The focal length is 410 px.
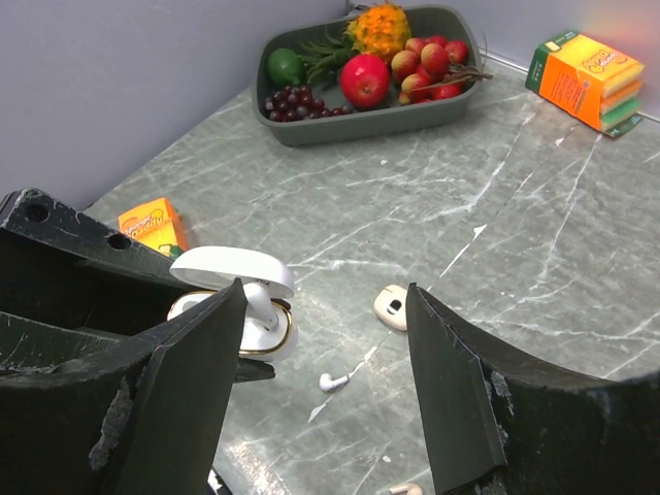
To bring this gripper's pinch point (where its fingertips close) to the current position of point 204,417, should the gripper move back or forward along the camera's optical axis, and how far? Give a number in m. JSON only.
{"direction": "back", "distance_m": 0.042}

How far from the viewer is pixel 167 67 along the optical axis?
66.5cm

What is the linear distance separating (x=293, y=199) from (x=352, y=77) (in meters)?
0.210

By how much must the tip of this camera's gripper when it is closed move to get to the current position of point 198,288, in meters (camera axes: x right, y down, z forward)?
(-0.057, 0.001, 0.031)

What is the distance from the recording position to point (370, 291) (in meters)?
0.506

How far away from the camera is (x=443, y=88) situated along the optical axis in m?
0.588

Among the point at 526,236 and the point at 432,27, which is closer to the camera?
the point at 526,236

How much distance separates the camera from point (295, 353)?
480 millimetres

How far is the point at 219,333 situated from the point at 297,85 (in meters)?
0.643

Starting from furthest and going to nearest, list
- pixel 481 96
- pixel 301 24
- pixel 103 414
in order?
pixel 301 24 → pixel 481 96 → pixel 103 414

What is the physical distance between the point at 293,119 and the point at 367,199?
0.174m

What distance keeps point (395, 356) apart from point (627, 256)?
0.302m

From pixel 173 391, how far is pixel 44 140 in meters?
0.670

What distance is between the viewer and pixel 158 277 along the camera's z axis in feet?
0.591

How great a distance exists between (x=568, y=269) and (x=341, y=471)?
345 mm

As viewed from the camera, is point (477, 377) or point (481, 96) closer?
point (477, 377)

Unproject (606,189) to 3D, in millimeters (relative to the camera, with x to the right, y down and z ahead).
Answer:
(355, -74, 529)

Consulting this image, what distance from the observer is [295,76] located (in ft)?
2.238

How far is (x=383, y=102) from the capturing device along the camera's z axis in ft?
2.162

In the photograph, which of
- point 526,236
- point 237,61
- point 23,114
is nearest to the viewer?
point 526,236

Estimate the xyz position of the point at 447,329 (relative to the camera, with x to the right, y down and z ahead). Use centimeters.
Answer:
(2.7, 2.0, 9.9)

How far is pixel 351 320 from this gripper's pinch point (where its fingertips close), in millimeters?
349

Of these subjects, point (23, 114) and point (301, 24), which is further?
point (301, 24)

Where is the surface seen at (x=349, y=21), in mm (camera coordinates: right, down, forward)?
(20, -391, 702)

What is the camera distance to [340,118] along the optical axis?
58.5cm

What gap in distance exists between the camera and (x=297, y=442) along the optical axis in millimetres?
429

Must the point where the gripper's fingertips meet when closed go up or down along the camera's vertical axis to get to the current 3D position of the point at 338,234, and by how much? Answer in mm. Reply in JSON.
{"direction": "up", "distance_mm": 33}
